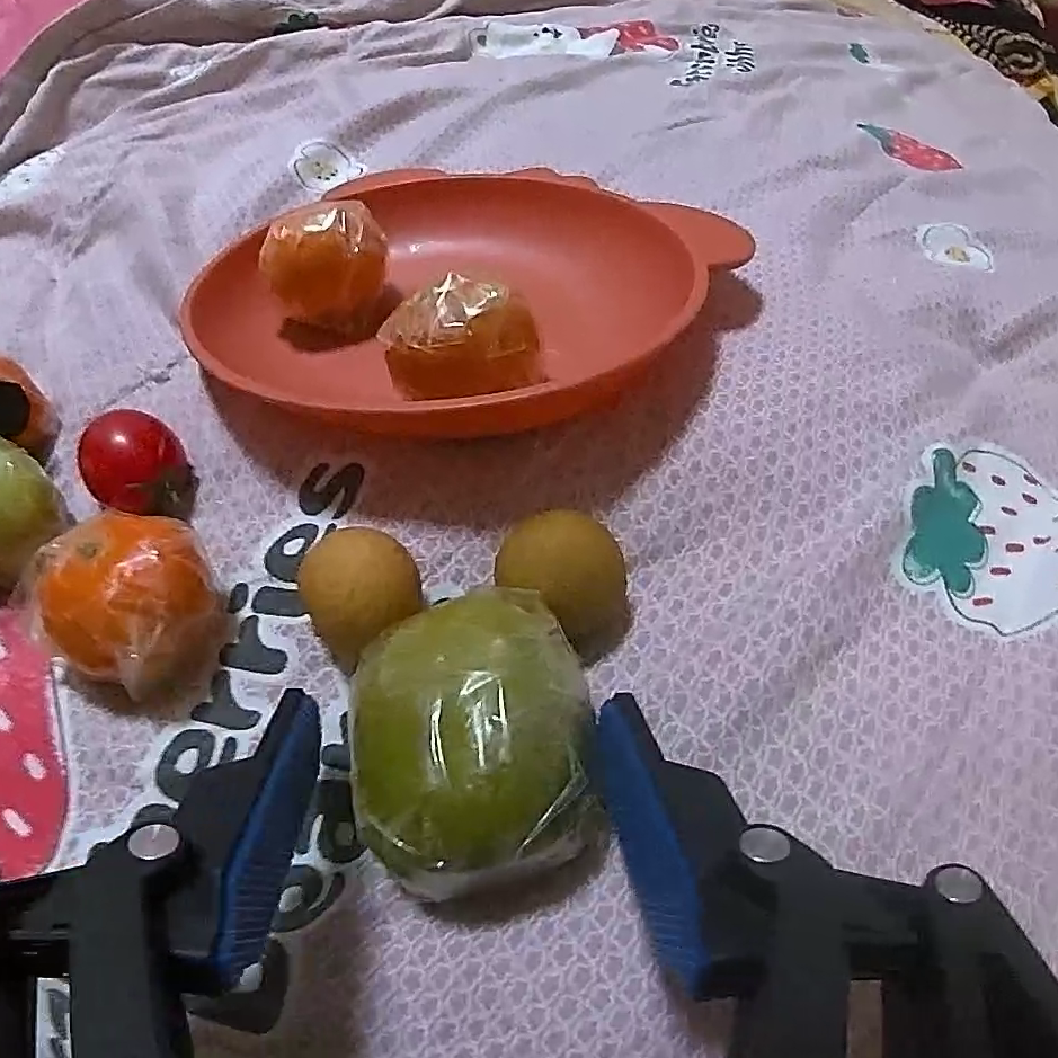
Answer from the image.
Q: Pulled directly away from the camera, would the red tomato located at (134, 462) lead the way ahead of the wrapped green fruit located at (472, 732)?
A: Yes
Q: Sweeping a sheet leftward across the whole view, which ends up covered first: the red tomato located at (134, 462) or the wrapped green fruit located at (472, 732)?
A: The wrapped green fruit
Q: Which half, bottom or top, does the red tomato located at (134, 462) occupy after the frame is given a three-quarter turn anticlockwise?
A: Top
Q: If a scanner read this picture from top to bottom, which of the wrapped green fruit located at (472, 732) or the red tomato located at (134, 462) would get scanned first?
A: The red tomato
